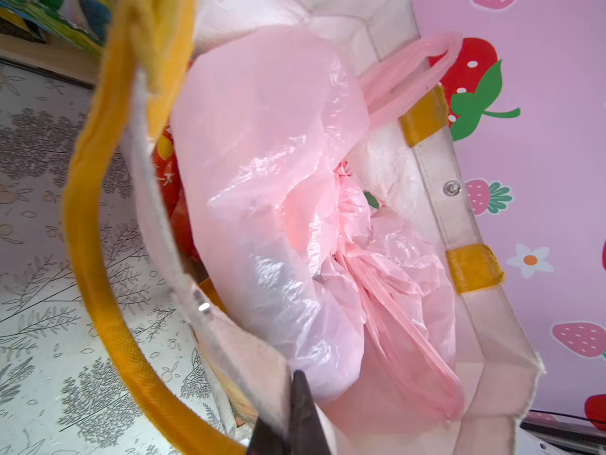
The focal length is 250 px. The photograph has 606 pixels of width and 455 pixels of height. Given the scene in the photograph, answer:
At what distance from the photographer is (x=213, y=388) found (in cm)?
24.9

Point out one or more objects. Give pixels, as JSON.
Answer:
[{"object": "curved yellow handle", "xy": [93, 243]}, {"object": "red-orange crinkly packet", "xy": [169, 184]}]

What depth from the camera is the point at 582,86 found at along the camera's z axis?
0.407 m

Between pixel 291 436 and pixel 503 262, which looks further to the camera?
pixel 503 262

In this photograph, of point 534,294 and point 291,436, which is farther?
point 534,294

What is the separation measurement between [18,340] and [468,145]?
0.663m

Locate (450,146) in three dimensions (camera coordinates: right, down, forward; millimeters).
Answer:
(127, -66, 233)

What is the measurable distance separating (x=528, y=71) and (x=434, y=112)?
357 millimetres

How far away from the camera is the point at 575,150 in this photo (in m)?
0.426

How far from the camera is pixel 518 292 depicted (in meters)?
0.517

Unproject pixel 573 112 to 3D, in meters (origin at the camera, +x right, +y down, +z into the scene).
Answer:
(0.407, -0.161, 0.418)

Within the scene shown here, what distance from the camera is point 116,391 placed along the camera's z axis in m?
0.199

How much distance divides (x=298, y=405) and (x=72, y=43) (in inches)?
12.18

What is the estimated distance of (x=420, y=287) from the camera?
241 mm

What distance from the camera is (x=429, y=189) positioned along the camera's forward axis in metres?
0.250

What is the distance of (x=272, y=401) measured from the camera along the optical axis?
71 millimetres

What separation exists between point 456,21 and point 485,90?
12.4cm

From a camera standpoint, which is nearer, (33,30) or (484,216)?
(33,30)
